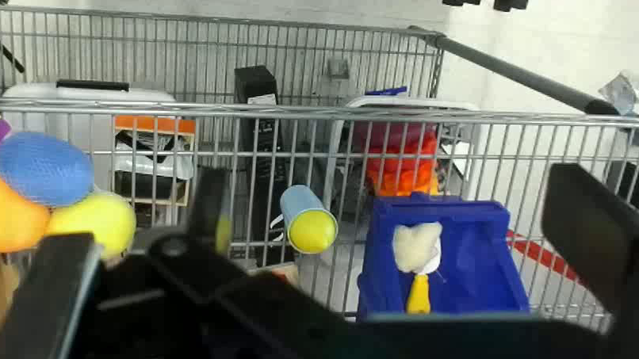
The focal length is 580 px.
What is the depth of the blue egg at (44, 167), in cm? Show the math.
True size ≈ 5.9 cm
Edges: (34, 201), (54, 137)
Size in pixels = √((54 - 34)² + (201 - 137)²) = 67 px
Distance = focal length × true size / size in pixels = 580 × 5.9 / 67 = 51.1 cm
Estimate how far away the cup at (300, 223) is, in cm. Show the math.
True size ≈ 4.4 cm
Edges: (287, 234), (323, 205)
Size in pixels = √((323 - 287)² + (234 - 205)²) = 46 px
Distance = focal length × true size / size in pixels = 580 × 4.4 / 46 = 55.5 cm
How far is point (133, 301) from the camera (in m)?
0.111
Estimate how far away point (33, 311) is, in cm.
9.5
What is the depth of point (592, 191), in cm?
13.9
